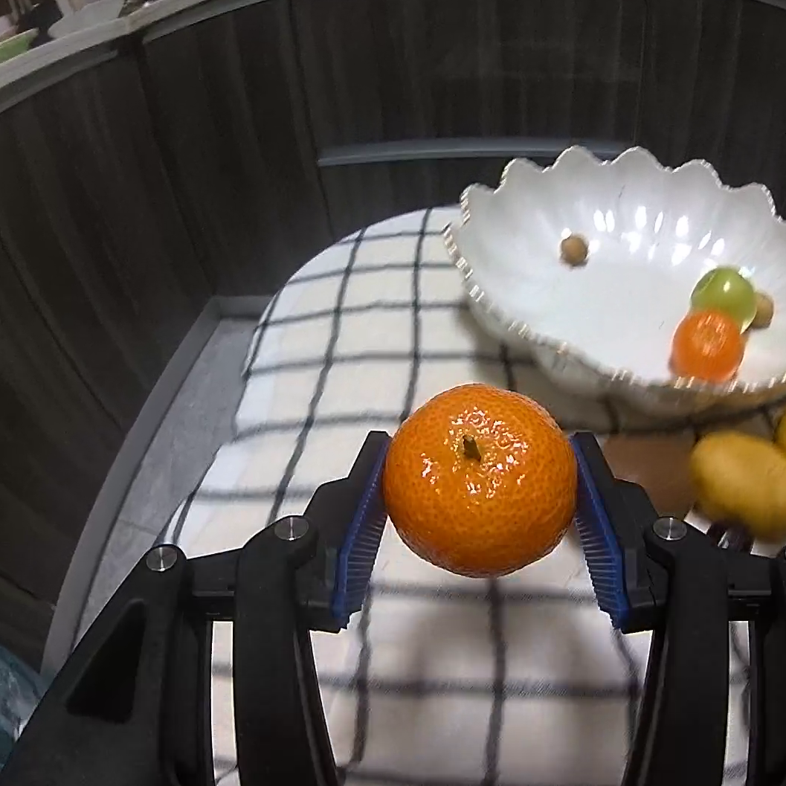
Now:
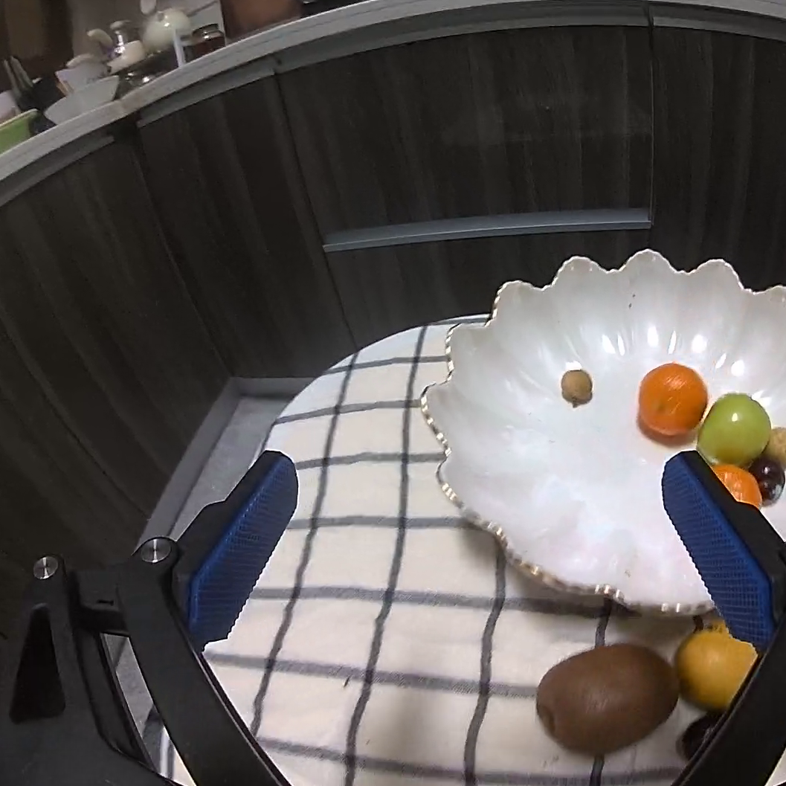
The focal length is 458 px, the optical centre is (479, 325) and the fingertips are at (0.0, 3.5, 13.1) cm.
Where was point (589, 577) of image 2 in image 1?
[608, 362]
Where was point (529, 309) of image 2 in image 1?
[532, 186]
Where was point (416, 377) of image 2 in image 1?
[423, 246]
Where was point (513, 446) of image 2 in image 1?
[520, 290]
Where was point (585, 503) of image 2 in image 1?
[590, 333]
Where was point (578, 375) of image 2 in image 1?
[576, 240]
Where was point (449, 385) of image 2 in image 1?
[466, 231]
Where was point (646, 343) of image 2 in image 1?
[634, 225]
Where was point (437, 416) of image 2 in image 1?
[459, 246]
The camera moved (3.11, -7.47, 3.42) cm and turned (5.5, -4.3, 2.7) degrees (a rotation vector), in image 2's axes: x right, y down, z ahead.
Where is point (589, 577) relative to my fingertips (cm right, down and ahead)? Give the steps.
Match in image 1: (608, 362)
Lens distortion: too large to triangulate
Estimated depth ≈ 19.5 cm
Right of the camera ≈ 5.4 cm
Down from the camera ≈ 12.3 cm
From the fingertips = (right, down, depth) - fingertips = (5.4, 12.3, 19.5) - (0.0, 3.5, 13.1) = (5.4, 8.8, 6.4) cm
Between the fingers? no
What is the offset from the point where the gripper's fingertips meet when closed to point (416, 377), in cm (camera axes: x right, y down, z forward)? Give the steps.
Match in image 1: (423, 246)
Lens distortion: small
Without the rotation = (423, 246) rotated by (-5.5, 4.3, -2.7) degrees = (456, 293)
Shift in y = 293 - 377 = -84 px
Pixels from centre = 293 - 325 = -32 px
Depth = (focal length × move down - pixels from centre × move ahead) / shift = (458 × (-7.47) - (-32) × 3.42) / (-84) = (-3421.26 - (-109.44)) / (-84) = -3311.82 / (-84) = 39.4 cm
Right of the camera = (x - centre x) × depth / focal length = (416 - 479) × 39.4 / 458 = -5.4 cm
Down from the camera = (y - centre y) × depth / focal length = (377 - 325) × 39.4 / 458 = 4.5 cm
From the fingertips = (right, down, depth) - fingertips = (-5.4, 4.5, 39.4) - (0.0, 3.5, 13.1) = (-5.4, 1.0, 26.3) cm
Between the fingers? no
